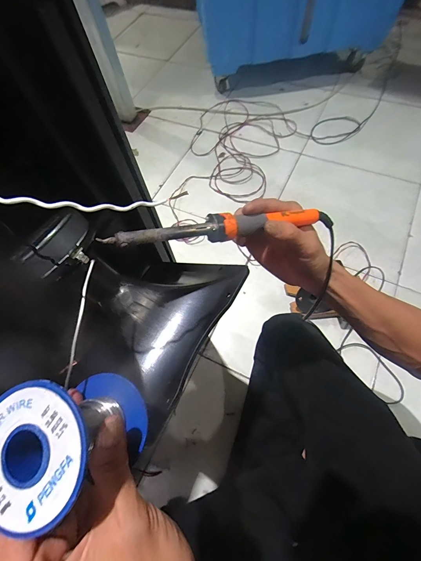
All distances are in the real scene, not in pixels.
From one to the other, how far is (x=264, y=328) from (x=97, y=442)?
437mm

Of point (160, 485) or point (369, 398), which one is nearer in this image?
point (369, 398)

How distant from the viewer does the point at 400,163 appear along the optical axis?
3.133 feet

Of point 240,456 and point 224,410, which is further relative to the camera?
point 224,410

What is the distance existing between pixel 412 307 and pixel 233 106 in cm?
104.4

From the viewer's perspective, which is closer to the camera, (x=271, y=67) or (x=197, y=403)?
(x=197, y=403)

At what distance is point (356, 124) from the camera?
106.5 cm

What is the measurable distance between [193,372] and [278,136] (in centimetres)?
89.6

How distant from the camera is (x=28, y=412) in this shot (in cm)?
13.5

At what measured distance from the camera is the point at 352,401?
18.74 inches

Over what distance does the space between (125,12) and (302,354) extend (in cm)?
207.5

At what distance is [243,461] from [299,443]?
0.385 feet

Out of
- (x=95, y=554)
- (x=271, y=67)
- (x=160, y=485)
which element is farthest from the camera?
(x=271, y=67)

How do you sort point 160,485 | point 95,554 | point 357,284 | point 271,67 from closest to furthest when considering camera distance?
point 95,554 < point 357,284 < point 160,485 < point 271,67

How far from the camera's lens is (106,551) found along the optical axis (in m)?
0.138

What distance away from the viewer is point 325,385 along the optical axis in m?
0.493

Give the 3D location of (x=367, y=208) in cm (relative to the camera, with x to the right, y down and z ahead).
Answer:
(46.9, -21.5, 83.0)

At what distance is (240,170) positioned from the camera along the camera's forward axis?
0.970m

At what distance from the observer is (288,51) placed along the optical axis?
1.059m

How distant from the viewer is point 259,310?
2.518ft

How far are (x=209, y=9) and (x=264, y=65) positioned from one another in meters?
0.280

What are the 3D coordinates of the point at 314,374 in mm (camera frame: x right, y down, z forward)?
(189, 170, 503)

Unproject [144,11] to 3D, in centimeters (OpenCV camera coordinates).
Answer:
(-37.0, -151.3, 156.1)
